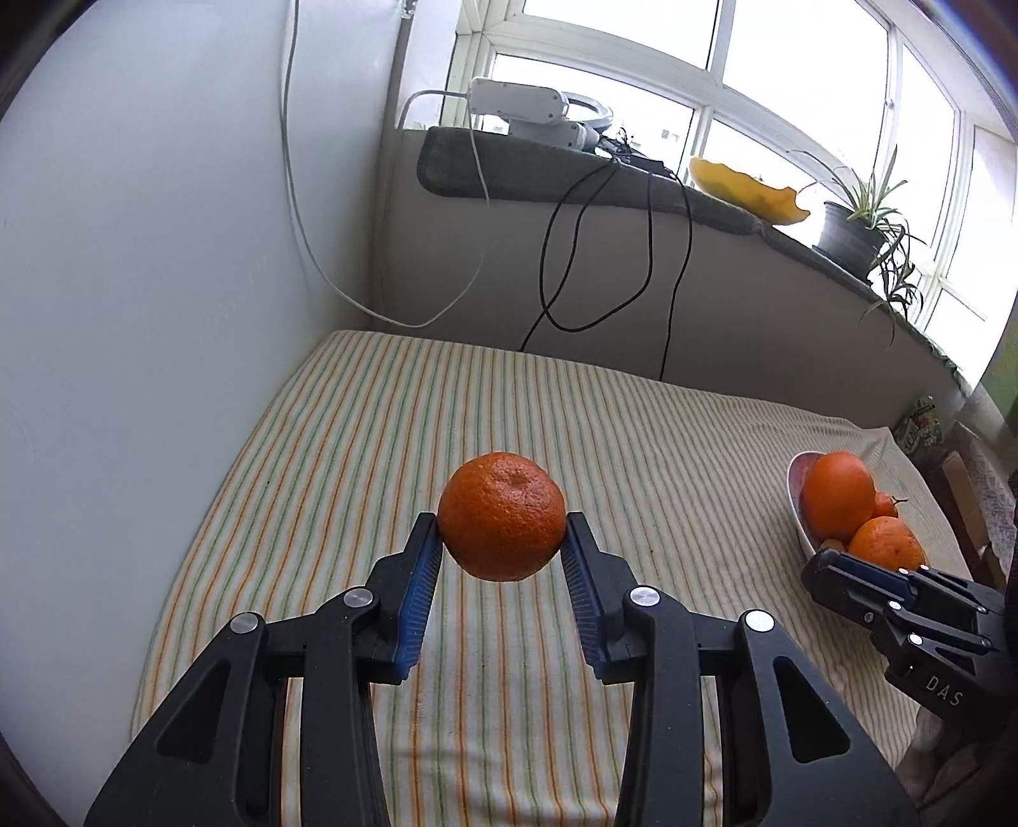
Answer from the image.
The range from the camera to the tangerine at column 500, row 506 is 10.1 cm.
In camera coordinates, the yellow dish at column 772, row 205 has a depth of 36.5 cm.
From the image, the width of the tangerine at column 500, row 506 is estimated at 3.6 cm.
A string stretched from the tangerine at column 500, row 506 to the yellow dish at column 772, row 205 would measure 54.4 cm.
